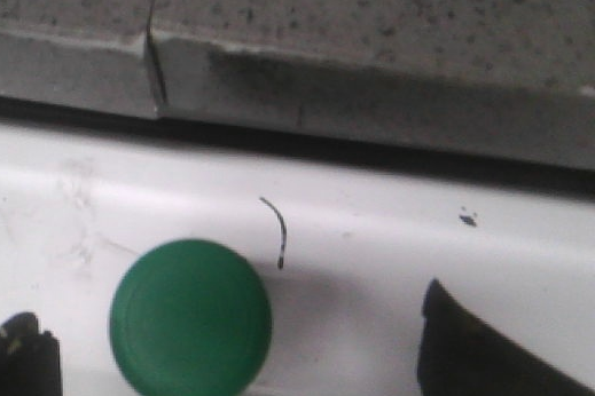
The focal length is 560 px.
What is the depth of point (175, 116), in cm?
16.9
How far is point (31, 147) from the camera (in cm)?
22.0
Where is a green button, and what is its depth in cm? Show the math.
Position in the image: (190, 311)
Endpoints: (110, 325), (271, 325)
Size in the image = 271 - 110 = 161 px
Actual size ~ 3.8 cm
Distance = focal length * actual size / size in the image = 560 * 3.8 / 161 = 13.2 cm
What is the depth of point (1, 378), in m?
0.093
